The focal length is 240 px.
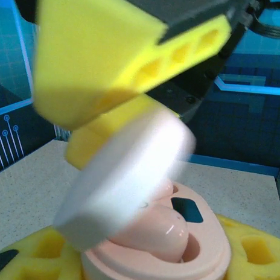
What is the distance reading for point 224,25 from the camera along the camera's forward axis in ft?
0.241

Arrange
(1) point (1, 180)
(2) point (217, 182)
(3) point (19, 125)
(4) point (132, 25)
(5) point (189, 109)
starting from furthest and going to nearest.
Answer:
(3) point (19, 125)
(1) point (1, 180)
(2) point (217, 182)
(5) point (189, 109)
(4) point (132, 25)

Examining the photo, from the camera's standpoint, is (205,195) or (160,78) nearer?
(160,78)

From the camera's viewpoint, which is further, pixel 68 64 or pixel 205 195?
pixel 205 195

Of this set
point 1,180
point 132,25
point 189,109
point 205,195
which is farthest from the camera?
point 1,180

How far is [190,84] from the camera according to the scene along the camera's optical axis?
136 mm

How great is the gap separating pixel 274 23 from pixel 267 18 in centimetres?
2.0

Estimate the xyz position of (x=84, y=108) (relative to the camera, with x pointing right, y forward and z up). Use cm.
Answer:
(-1.5, 6.4, 0.8)

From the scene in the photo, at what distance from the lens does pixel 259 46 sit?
55.0cm

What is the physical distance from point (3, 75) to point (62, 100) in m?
0.699

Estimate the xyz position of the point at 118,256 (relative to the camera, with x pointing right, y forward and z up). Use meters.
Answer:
(-0.005, 0.051, -0.025)

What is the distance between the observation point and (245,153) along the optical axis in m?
0.666

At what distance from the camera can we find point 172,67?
75 millimetres

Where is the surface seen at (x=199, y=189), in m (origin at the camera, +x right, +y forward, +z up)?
(0.143, 0.556, -0.119)

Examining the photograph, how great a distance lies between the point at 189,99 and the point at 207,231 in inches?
3.66

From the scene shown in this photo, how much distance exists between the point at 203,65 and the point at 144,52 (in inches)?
2.93

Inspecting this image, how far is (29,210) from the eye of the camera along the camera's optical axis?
1.678ft

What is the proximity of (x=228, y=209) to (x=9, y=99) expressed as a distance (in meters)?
0.643

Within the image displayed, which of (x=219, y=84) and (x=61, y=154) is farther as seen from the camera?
(x=61, y=154)

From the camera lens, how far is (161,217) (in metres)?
0.058

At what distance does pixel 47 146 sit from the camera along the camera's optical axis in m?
0.785

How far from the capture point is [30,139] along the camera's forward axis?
76.8cm
